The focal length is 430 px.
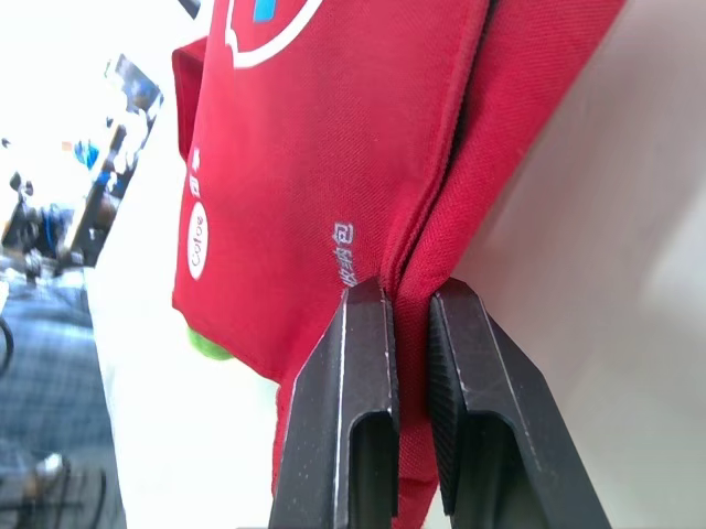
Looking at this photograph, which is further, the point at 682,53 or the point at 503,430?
the point at 682,53

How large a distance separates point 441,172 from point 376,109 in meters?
0.02

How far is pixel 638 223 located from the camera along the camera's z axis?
8.9 cm

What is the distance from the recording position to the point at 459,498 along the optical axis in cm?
6.4

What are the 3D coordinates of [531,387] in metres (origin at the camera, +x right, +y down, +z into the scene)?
(0.026, 0.018, 0.061)

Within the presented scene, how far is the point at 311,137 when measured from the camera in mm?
109

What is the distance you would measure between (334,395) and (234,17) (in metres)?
0.14

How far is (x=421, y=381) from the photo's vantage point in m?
0.08

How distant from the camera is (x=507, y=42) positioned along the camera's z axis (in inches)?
2.74

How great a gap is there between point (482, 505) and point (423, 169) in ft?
0.18

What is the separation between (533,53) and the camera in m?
0.07

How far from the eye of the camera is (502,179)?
0.243ft

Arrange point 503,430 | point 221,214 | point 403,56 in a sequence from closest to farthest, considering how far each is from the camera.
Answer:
point 503,430
point 403,56
point 221,214

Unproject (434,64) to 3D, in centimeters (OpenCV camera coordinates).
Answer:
(1.4, -3.5, 7.5)

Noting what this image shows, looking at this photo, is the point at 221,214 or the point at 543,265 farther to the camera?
the point at 221,214

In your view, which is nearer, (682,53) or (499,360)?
(499,360)

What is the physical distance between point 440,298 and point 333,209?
1.60 inches

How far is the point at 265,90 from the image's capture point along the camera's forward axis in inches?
4.83

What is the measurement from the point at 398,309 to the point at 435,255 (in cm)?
1.2

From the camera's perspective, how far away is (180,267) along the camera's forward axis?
187 millimetres

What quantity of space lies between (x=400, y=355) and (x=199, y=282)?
0.403 feet

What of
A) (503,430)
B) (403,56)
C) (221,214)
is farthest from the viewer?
(221,214)

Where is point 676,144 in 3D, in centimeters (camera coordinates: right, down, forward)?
(6.6, -2.4, 8.6)
